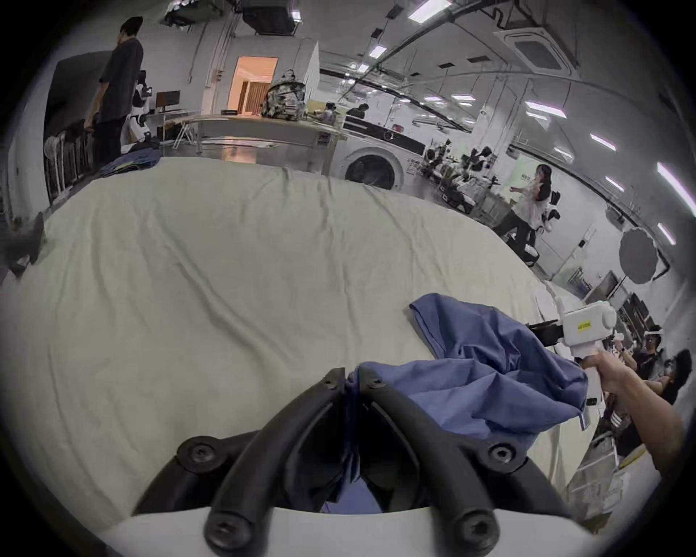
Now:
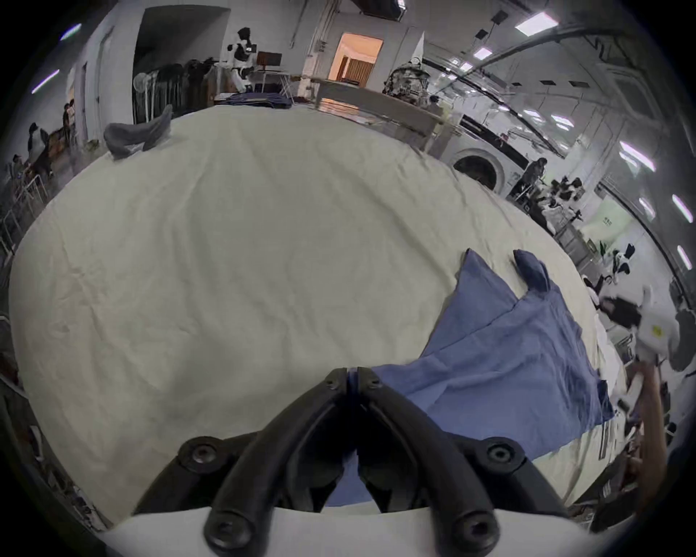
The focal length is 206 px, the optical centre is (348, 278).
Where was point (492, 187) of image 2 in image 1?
[392, 182]
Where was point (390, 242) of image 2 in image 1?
[191, 326]
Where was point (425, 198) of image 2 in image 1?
[261, 239]
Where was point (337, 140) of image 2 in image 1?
[183, 197]
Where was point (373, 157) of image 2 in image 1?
[214, 206]
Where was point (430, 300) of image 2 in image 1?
[232, 388]
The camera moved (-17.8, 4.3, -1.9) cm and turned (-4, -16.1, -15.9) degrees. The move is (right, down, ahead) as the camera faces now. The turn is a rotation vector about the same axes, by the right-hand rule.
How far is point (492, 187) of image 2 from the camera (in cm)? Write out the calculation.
In image 1: (392, 182)
Lens distortion: too large to triangulate
Depth by eye ~ 114.4 cm
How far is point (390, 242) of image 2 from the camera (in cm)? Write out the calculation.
In image 1: (191, 326)
Lens distortion: too large to triangulate
Depth by eye ~ 25.2 cm
